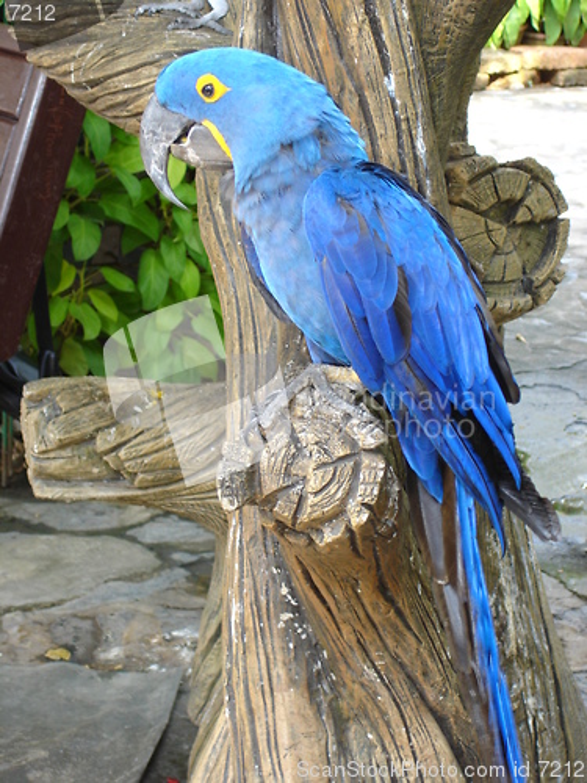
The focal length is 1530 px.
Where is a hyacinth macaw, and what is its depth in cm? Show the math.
Location: (367, 299)
Opposite edges: (223, 49), (517, 775)
Apparent size = √((517 − 223)² + (775 − 49)²) = 783 px
Physical size ≈ 84.0 cm
Depth = focal length × physical size ÷ apparent size = 1530 × 84.0 ÷ 783 = 164.1 cm
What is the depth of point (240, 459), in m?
1.558
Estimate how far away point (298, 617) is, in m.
1.797
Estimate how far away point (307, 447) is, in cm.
154.9
